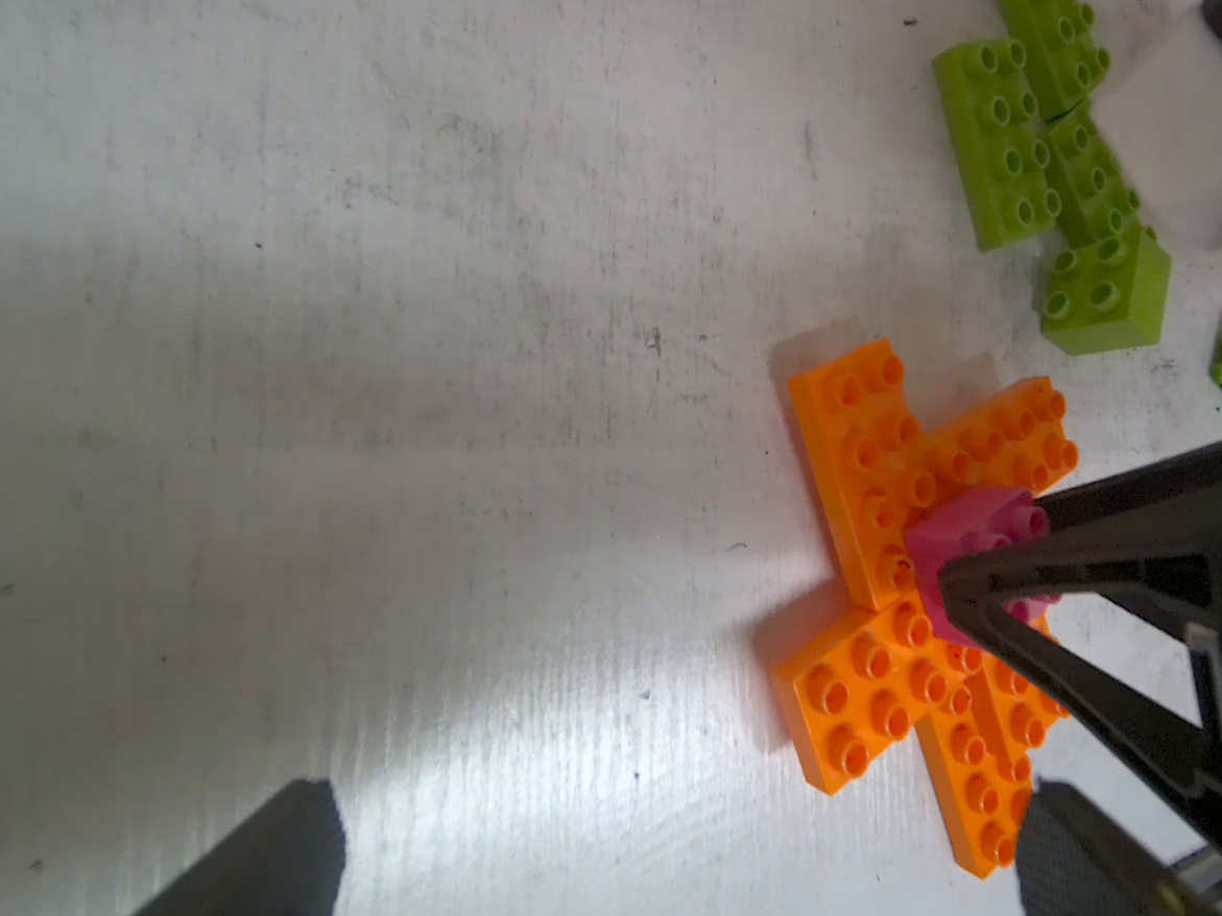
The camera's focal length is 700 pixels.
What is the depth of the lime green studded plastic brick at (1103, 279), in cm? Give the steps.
Real size ≈ 3.6 cm
Edge pixels: (1098, 241), (1114, 349)
Apparent size = sqrt((1114 - 1098)^2 + (349 - 241)^2) = 109 px
Depth = focal length * real size / apparent size = 700 * 3.6 / 109 = 23.1 cm
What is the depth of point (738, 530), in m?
0.188
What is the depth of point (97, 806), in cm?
12.2
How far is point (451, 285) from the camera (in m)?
0.155
